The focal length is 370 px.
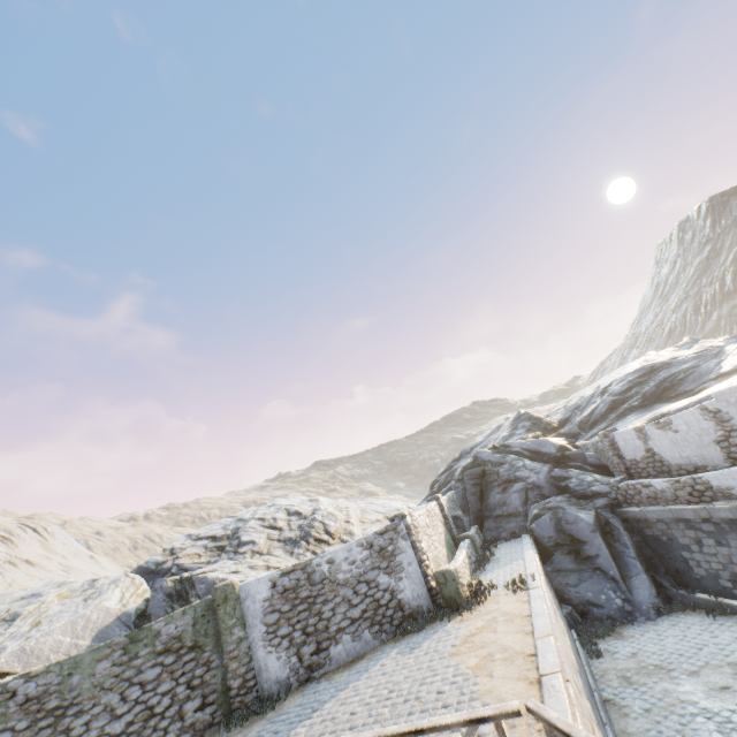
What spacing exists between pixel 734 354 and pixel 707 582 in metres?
17.6

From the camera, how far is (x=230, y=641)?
10273 mm

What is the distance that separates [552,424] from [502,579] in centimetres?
1930

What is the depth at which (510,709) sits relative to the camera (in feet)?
13.2

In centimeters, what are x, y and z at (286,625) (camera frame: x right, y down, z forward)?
(-242, 756, 1082)

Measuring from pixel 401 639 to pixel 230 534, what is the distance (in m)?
13.0

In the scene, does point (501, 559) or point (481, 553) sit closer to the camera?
point (501, 559)

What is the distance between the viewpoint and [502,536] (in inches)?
755

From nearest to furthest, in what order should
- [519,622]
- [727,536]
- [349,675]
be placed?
[519,622] < [349,675] < [727,536]

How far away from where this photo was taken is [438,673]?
26.5ft

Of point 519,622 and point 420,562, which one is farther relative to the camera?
point 420,562

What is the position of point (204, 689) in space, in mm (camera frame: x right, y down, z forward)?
(-4387, 8574, 9852)

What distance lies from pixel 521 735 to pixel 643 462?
14117 mm

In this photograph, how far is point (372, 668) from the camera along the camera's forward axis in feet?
31.6

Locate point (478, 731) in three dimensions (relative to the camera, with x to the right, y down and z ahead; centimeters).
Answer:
(173, 571, 579)

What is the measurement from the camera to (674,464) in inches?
565

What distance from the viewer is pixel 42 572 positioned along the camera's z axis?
133 feet

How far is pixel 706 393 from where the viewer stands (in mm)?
19938

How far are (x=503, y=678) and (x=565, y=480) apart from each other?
44.9ft

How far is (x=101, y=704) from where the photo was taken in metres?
9.33

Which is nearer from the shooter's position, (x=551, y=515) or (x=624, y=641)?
(x=624, y=641)

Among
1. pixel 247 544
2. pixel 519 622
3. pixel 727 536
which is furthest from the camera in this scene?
pixel 247 544

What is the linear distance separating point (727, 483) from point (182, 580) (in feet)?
61.6
